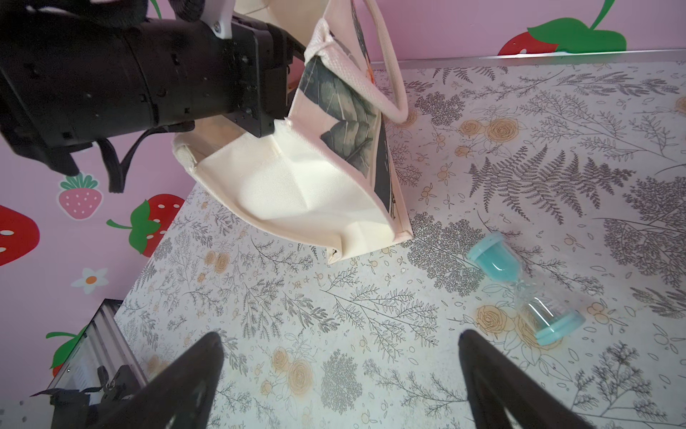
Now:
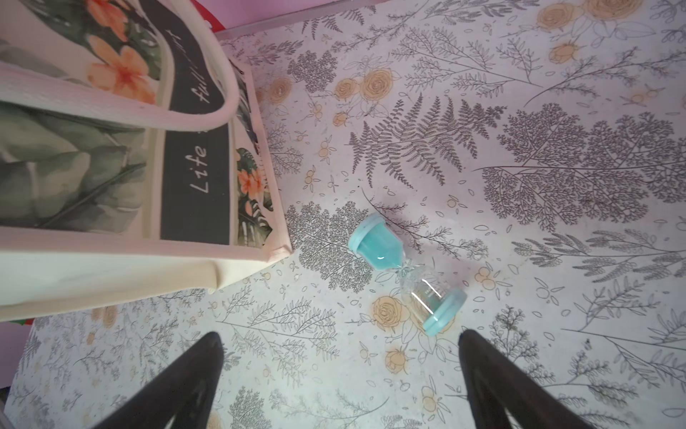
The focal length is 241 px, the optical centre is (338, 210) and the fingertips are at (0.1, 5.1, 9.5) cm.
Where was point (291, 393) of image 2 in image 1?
[385, 366]
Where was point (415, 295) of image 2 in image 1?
[532, 308]
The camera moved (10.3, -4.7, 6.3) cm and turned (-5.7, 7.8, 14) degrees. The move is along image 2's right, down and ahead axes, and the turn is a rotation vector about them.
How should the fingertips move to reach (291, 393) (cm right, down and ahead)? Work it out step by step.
In image 1: (385, 366)
Lens distortion: small
With the camera's turn undone = (385, 366) rotated by (5.7, -7.8, -14) degrees = (381, 320)
Shift in x = 381 - 291 = 90 px
Pixels from centre = 381 - 338 = 43 px
Depth = (focal length * move right - pixels from centre * move ahead) / shift = (241 * 10.3 - 43 * 6.3) / 90 = (2482.3 - 270.9) / 90 = 2211.4 / 90 = 24.6 cm
Right of the camera ≈ -4.9 cm
Down from the camera ≈ 17.5 cm
Offset = (right, down, depth) - fingertips = (-4.9, 17.5, 24.6) - (0.1, 5.1, 9.5) = (-5.0, 12.4, 15.1) cm
If I closed now, would that point be between the fingertips? no
